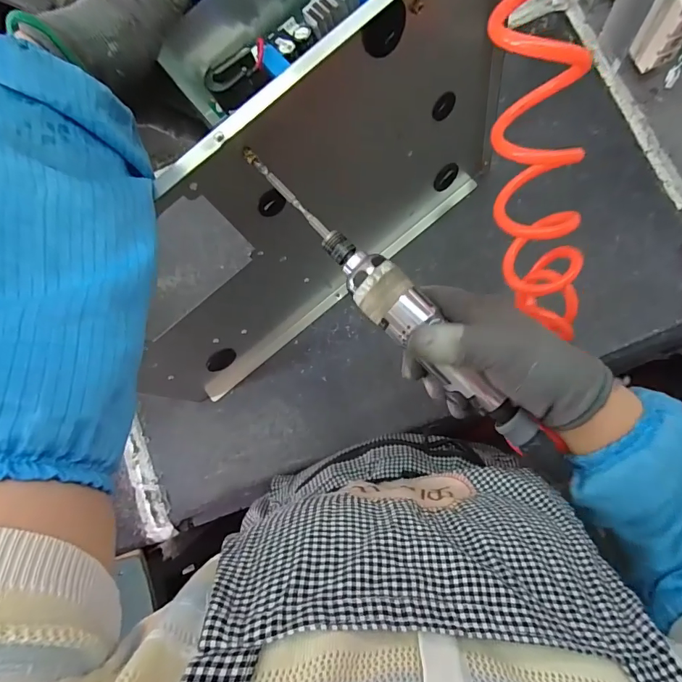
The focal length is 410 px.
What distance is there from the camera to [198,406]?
59.5 cm

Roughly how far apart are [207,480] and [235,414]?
0.313 feet

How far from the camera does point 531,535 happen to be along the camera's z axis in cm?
22.7

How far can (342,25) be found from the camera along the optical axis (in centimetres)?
30.5

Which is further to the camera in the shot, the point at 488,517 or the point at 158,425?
the point at 158,425

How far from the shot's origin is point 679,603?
0.25 metres

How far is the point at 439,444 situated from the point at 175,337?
39.3 centimetres

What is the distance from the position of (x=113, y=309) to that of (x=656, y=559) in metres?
0.39

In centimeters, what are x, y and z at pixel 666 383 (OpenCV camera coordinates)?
(73.1, 9.6, 84.2)

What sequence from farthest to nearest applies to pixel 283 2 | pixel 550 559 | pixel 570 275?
pixel 283 2, pixel 570 275, pixel 550 559

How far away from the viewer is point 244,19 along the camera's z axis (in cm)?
39.9

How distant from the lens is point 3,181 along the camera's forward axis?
24.5 cm

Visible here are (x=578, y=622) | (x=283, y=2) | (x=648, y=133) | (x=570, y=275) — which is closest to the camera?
(x=578, y=622)

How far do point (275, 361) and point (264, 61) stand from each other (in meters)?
0.35

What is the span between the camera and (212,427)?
584 millimetres

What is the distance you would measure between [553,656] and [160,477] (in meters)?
0.55

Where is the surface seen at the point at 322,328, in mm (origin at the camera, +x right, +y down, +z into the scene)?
(-22, -14, 587)

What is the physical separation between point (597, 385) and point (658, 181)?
1.523 feet

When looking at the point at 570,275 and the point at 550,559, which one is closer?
the point at 550,559

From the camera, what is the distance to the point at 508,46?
0.25 m

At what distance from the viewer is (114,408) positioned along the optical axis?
0.729ft

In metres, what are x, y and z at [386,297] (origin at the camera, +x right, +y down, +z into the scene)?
(0.035, -0.030, 0.294)

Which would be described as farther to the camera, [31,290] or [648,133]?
[648,133]
